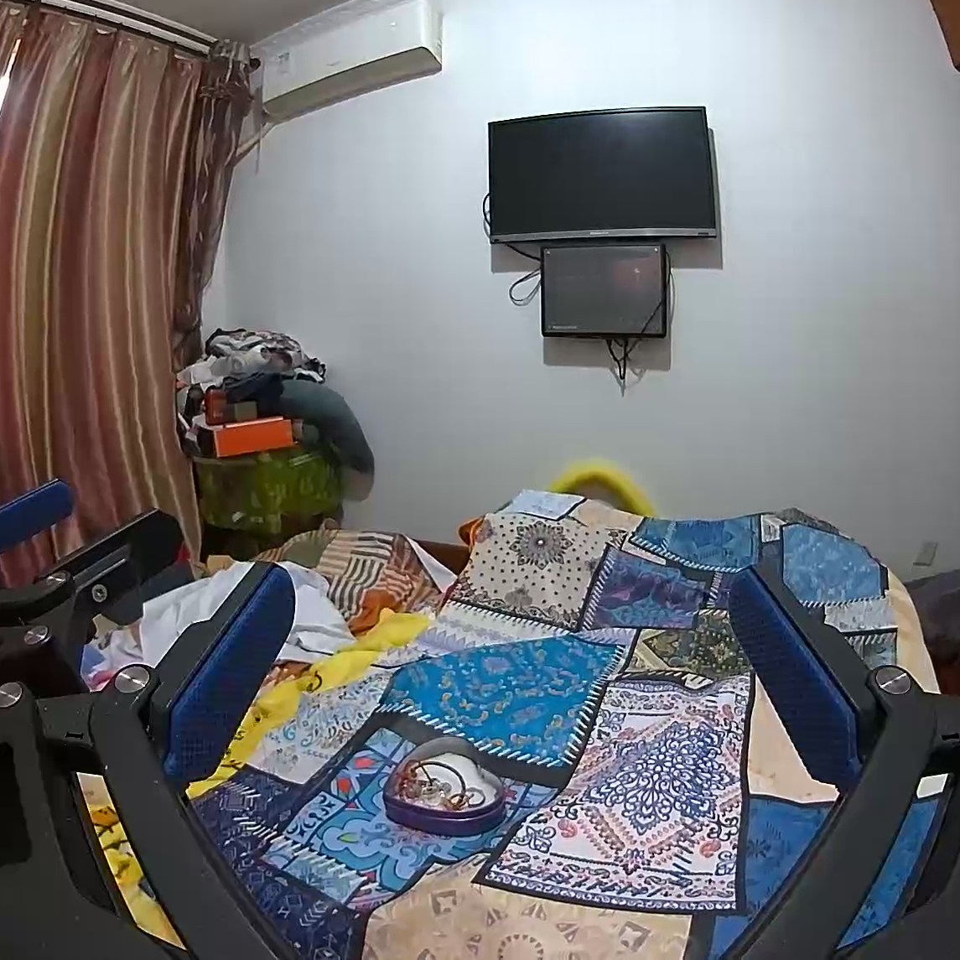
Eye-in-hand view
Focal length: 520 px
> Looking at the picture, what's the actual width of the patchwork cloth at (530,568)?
Close to 21.6 cm.
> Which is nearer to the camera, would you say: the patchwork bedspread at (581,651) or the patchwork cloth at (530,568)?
Should be the patchwork bedspread.
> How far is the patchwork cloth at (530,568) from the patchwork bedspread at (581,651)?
Around 23.5 cm, point to point.
